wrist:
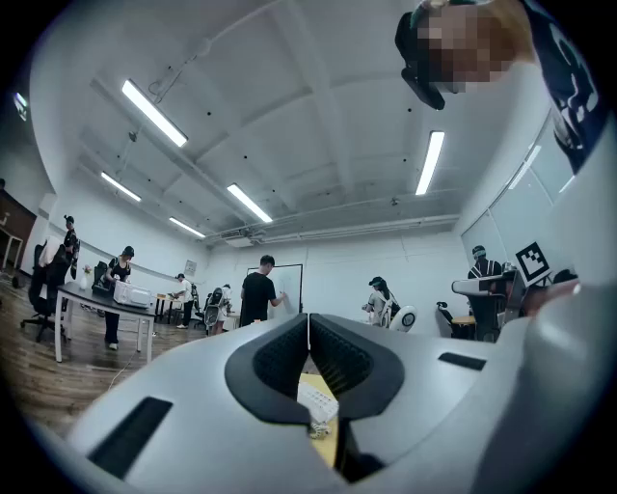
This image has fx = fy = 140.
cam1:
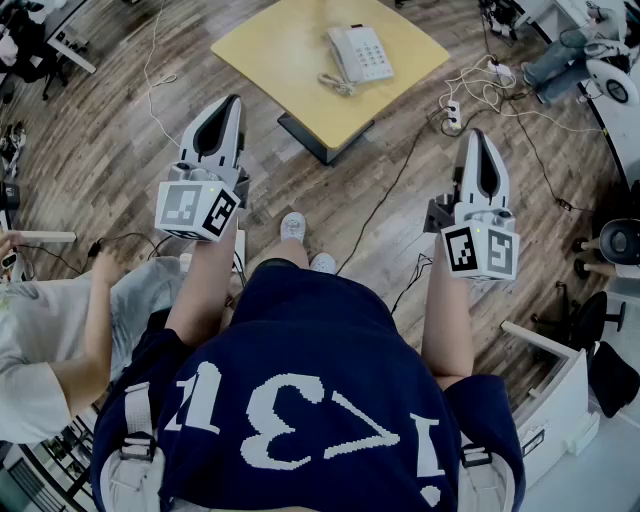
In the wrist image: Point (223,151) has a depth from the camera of 2.48 metres.
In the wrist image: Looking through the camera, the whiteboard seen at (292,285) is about 2.16 metres away.
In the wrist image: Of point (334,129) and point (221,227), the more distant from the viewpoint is point (221,227).
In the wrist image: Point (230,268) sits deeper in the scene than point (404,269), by 2.08 metres.
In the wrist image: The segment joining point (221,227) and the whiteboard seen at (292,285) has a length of 4.33 metres.
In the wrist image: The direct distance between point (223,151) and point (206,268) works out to 5.15 metres.
